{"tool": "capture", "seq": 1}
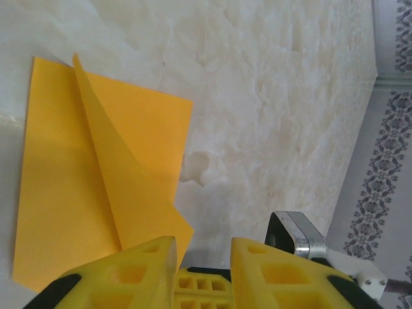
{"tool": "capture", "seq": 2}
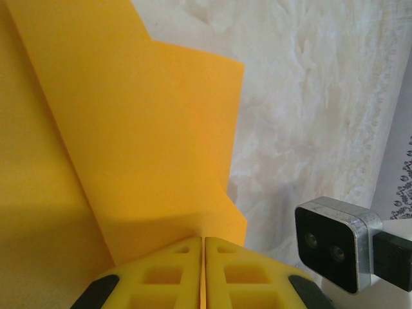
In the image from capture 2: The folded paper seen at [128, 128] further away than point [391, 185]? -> nope
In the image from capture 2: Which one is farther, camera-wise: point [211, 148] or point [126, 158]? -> point [211, 148]
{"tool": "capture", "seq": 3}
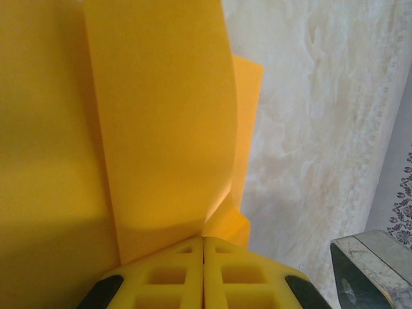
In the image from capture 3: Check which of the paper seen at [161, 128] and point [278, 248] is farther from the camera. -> point [278, 248]
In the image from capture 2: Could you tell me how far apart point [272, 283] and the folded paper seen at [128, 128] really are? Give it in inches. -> 2.1in
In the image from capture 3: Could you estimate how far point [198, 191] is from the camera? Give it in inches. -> 3.1in
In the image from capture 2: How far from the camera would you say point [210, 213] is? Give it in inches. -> 3.9in
